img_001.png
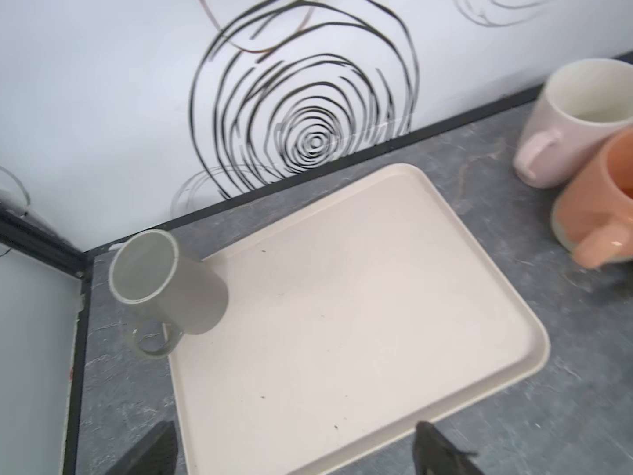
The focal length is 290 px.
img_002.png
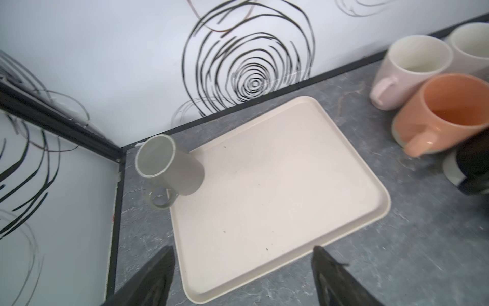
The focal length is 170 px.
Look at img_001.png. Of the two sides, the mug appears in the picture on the right.
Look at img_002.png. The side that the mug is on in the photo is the right.
